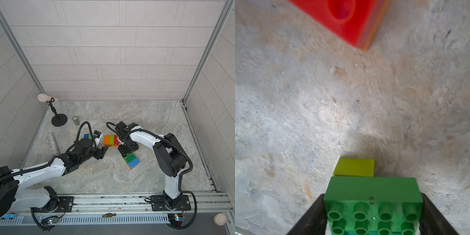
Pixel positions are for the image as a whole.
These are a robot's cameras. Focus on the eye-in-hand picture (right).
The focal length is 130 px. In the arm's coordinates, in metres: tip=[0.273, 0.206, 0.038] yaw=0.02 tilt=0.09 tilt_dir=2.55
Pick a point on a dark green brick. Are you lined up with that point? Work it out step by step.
Dark green brick: at (372, 189)
Spot straight below the gripper: (371, 199)
Error right in the image ≈ 0.001 m
Error up in the image ≈ 0.017 m
Image right, in the arm's axes = (cos(yaw), sin(yaw)) = (cos(0.02), sin(0.02)) = (1.000, 0.020)
Image up, in the arm's axes = (-sin(yaw), cos(yaw)) = (-0.020, 1.000)
Move = error right * image right + error up * image up = 0.001 * (1.000, 0.020) + 0.017 * (-0.020, 1.000) = (0.001, 0.017) m
Target = tip + move = (0.273, 0.206) + (0.001, 0.017) = (0.274, 0.223) m
Distance to move = sqrt(0.001^2 + 0.017^2) = 0.017 m
Lined up (within 0.02 m)? 0.017 < 0.02, so yes
